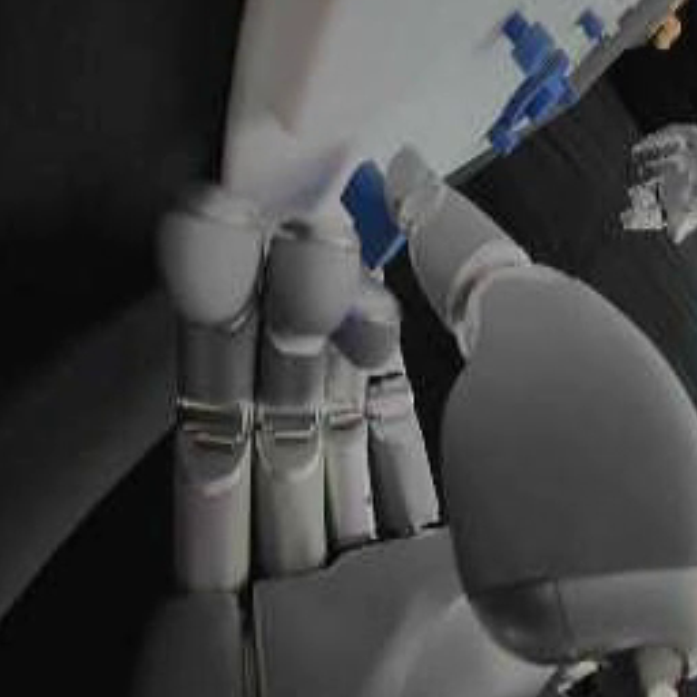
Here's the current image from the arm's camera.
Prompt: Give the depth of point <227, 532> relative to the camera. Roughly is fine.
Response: approx. 84 millimeters

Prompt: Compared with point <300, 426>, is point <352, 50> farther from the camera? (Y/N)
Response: N

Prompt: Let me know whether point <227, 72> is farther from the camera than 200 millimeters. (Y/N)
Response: N

